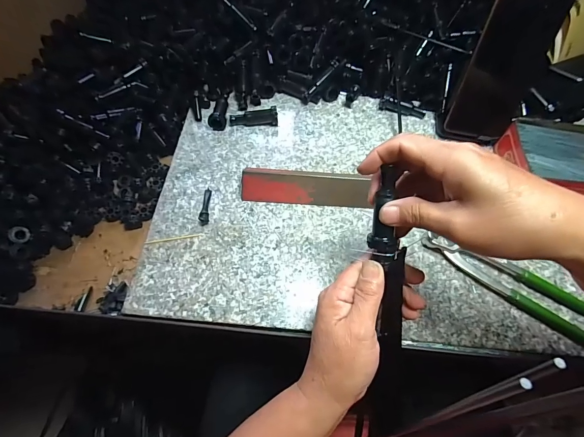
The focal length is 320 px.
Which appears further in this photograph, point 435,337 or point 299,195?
point 299,195

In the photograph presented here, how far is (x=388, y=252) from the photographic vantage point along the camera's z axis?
0.833ft

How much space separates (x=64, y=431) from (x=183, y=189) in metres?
1.00

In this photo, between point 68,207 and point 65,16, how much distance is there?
1.257ft

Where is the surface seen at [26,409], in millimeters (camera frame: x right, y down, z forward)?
(-746, 537, 903)

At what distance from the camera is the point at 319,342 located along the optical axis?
24.3cm

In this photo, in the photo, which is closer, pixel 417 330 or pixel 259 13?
pixel 417 330

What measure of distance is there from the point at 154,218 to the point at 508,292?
0.40 metres

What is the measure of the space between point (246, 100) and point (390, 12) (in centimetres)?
25.3

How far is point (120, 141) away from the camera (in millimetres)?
427

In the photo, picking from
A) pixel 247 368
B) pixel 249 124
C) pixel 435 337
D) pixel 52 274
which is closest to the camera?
pixel 435 337

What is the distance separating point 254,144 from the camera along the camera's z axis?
0.44 m

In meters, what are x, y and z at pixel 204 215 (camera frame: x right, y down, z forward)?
(-0.101, -0.004, 0.370)

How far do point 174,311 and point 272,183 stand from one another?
0.18 metres

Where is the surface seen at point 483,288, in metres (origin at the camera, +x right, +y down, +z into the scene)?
(0.211, 0.077, 0.354)

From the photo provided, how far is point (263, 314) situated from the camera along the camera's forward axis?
0.33 meters

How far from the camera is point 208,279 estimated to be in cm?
34.3

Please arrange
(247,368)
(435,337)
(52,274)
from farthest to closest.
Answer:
(247,368), (52,274), (435,337)

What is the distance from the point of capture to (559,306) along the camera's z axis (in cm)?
34.9

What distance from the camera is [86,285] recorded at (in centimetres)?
35.9

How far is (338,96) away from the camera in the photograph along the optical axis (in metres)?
0.49

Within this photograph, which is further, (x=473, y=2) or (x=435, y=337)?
(x=473, y=2)

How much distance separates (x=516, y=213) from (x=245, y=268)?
0.25 m
